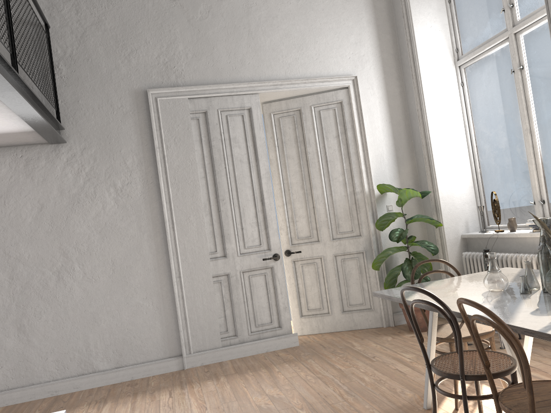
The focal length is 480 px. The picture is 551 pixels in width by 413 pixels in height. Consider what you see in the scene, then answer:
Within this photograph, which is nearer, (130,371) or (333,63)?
(130,371)

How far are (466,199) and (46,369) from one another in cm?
476

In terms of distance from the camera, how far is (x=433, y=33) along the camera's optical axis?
17.9ft

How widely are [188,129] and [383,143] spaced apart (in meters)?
2.27

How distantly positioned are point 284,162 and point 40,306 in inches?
119

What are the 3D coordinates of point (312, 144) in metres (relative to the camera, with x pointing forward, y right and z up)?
(5.63, 0.44, 0.78)

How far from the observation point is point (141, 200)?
16.2 feet

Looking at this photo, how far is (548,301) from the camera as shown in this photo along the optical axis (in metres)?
2.32

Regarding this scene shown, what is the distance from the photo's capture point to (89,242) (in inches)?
189

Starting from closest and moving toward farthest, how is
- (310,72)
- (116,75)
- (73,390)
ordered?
(73,390), (116,75), (310,72)

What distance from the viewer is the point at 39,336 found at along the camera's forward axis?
182 inches

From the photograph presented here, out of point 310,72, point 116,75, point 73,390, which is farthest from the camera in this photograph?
point 310,72

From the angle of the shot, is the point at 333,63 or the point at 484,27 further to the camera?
the point at 333,63

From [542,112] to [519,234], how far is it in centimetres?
115

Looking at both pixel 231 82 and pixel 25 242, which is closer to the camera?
pixel 25 242

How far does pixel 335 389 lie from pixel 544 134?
3011mm

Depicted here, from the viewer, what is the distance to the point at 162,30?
5.10 meters

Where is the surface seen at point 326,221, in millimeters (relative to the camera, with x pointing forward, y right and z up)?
(5600, 597, -125)

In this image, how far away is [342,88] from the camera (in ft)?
18.4

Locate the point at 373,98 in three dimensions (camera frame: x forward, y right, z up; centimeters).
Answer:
(563, 116, 133)

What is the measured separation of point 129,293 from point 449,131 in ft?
12.8

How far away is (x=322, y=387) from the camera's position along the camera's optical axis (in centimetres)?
381

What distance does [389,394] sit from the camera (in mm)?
3468
